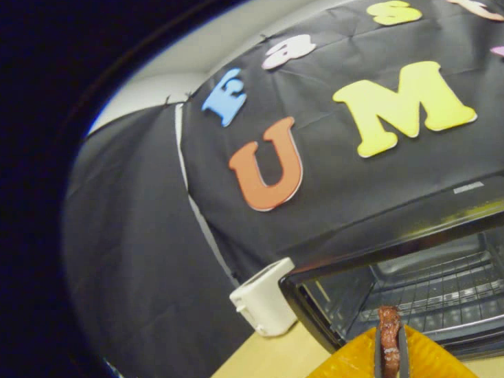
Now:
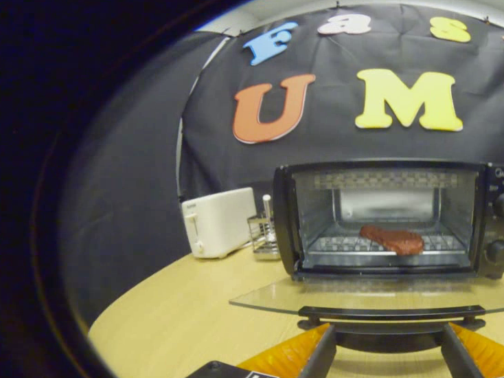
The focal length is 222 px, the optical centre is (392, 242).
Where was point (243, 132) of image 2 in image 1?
[257, 201]
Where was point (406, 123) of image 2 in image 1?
[413, 133]
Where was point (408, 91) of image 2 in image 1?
[397, 96]
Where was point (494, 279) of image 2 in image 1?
out of view
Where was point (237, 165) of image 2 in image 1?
[268, 234]
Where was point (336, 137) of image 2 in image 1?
[347, 176]
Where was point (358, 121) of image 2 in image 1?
[362, 151]
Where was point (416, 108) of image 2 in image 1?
[415, 112]
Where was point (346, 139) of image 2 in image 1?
[358, 176]
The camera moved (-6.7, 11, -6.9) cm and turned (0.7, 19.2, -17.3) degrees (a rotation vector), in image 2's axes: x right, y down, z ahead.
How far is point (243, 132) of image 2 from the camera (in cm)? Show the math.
In image 1: (257, 201)
Lens distortion: too large to triangulate
Depth ≈ 54.5 cm
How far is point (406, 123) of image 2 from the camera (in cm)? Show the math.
In image 1: (413, 133)
Lens distortion: too large to triangulate
Depth ≈ 59.9 cm
